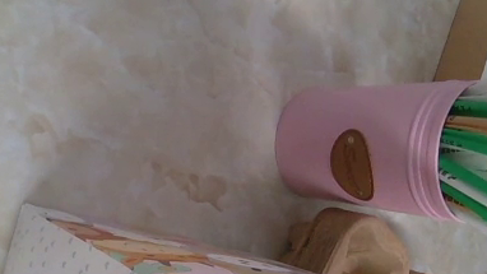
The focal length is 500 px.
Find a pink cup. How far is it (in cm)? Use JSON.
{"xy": [335, 135], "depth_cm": 39.6}
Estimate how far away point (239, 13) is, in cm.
41.7
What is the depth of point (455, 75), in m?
0.562
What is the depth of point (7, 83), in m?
0.319
